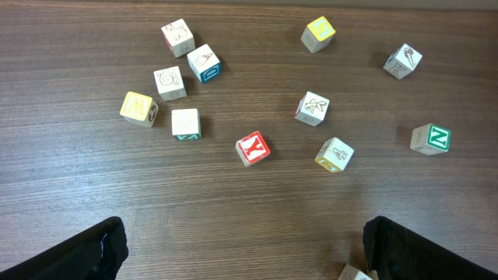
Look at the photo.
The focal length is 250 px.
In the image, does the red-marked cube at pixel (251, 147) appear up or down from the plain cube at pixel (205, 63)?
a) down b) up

a) down

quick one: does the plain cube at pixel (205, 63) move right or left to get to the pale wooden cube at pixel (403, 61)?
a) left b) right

b) right

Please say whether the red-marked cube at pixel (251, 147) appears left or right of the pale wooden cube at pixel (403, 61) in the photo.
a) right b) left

b) left

